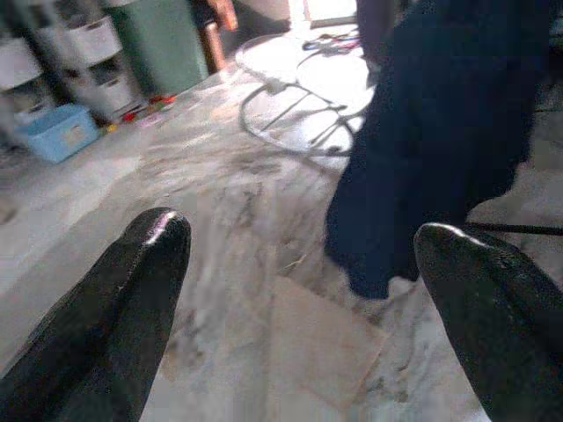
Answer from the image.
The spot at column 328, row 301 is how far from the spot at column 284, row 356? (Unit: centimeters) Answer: 16.6 cm
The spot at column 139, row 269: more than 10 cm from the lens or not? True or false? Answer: false
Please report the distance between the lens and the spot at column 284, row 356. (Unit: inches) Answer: 30.8 in
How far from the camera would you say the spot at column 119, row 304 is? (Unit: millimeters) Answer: 62 mm
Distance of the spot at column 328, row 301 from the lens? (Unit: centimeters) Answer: 86.0 cm
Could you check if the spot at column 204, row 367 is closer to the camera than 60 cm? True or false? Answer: false
